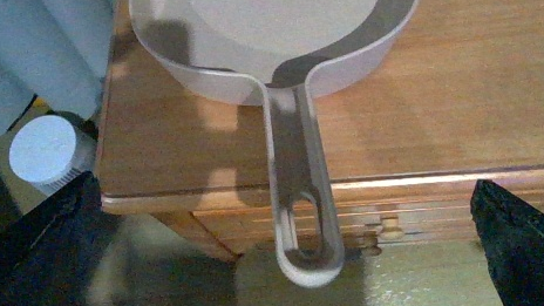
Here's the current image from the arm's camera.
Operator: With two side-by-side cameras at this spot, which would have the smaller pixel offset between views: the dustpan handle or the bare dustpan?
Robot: The bare dustpan.
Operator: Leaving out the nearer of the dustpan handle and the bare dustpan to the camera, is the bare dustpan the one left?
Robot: Yes.
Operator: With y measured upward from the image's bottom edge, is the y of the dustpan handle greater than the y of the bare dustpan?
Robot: No.
